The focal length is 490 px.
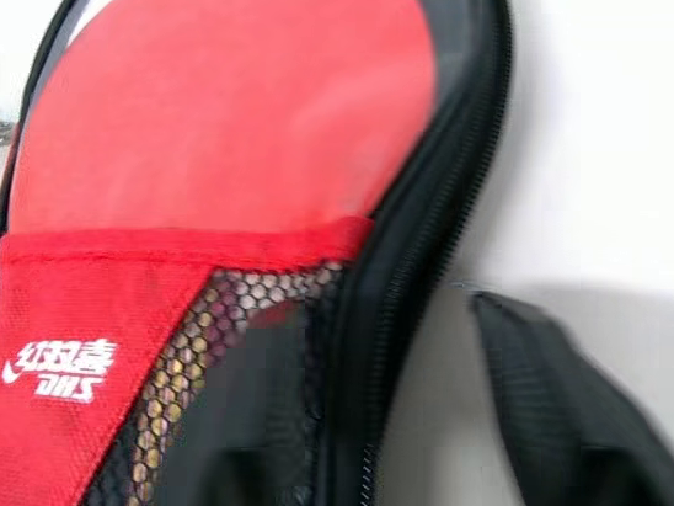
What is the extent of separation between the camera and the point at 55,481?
0.107m

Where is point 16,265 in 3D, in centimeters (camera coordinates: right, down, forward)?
(-9.0, 0.3, 13.5)

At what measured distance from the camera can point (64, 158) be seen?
0.497 ft

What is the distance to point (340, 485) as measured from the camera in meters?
0.085

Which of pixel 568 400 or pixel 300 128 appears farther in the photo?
pixel 300 128

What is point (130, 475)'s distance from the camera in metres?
0.101

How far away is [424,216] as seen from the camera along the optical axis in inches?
3.98

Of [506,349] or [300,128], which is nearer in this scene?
[506,349]

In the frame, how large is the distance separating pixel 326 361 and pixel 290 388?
0.070ft

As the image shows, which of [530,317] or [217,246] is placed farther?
[217,246]

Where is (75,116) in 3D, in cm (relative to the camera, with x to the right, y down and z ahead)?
(-8.4, -4.4, 15.6)

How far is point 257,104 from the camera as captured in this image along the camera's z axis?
130mm

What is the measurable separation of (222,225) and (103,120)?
6.4 centimetres

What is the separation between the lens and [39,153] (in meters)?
0.157

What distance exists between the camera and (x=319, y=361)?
0.092 meters

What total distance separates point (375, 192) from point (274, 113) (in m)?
0.040

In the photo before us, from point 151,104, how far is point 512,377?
0.125 m

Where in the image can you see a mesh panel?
(170, 384)
